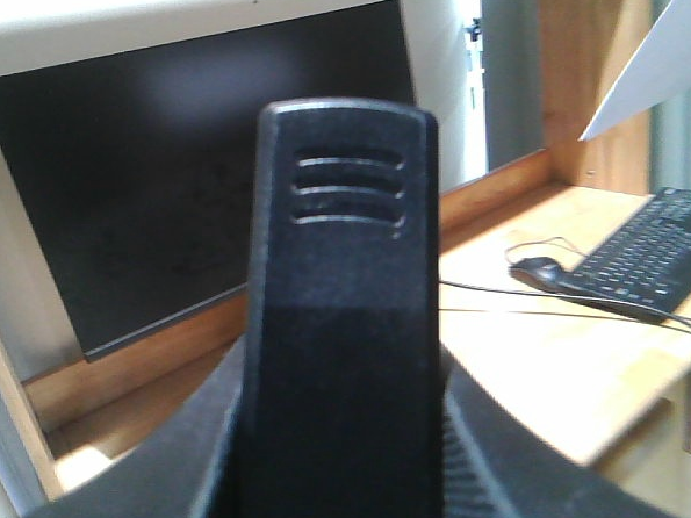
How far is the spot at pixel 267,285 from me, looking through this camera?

I'd estimate 9.9 centimeters.

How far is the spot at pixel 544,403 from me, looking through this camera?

I'd estimate 66.2 centimeters.

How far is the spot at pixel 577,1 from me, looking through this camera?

I'd estimate 110.2 centimeters.

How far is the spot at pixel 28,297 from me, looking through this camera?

I'd estimate 80.8 centimeters.

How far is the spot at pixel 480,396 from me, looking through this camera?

I'd estimate 9.9 centimeters.

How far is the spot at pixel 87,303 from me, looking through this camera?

I'd estimate 62.3 centimeters.

